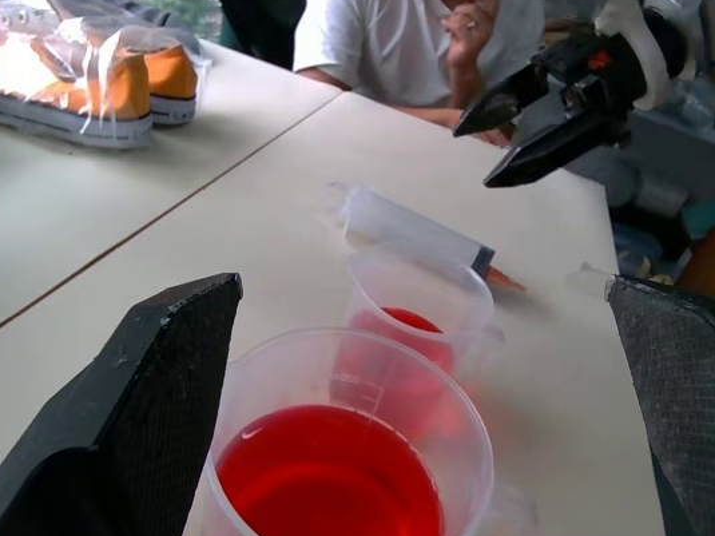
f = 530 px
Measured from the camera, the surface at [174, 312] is 7.6cm away.
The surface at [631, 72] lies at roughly 30.4cm from the camera.
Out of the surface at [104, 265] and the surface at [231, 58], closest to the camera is the surface at [104, 265].
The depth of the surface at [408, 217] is 44.4cm.
